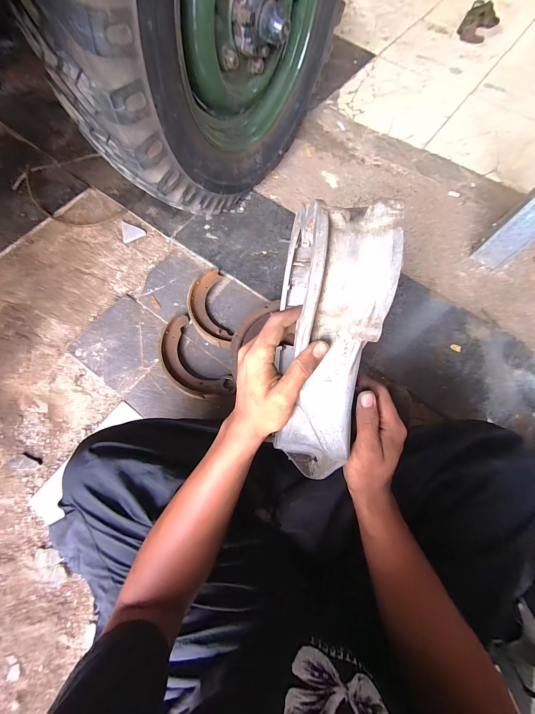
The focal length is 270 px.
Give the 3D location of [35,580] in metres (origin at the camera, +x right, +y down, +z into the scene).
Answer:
(-0.433, 0.416, 0.511)

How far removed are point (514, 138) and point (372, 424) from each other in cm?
127.8

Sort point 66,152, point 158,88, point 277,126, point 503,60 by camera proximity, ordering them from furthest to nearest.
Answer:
point 503,60, point 66,152, point 277,126, point 158,88

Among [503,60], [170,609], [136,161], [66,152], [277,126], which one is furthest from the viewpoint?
[503,60]

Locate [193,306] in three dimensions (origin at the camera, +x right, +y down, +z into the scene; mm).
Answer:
(-184, -125, 683)

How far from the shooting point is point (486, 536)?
13.65 inches

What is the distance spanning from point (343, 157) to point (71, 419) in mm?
1122

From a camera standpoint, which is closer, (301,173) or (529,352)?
(529,352)

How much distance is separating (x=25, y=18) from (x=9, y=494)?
796 millimetres

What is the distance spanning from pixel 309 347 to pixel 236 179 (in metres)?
0.66

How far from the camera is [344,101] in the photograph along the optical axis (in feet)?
3.34

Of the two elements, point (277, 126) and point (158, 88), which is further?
point (277, 126)

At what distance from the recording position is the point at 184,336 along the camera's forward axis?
68.2 centimetres

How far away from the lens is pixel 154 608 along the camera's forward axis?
11.63 inches

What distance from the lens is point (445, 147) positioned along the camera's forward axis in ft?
3.07

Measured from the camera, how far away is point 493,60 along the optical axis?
1104 mm

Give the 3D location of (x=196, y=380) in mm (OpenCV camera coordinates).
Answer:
(-163, 54, 634)

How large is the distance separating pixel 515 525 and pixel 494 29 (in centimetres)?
193.0

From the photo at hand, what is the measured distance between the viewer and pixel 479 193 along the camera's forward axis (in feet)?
2.80

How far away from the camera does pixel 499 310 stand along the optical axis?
71.8cm

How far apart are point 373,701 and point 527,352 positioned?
77.6cm

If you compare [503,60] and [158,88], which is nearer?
[158,88]

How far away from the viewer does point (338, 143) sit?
94.7 centimetres
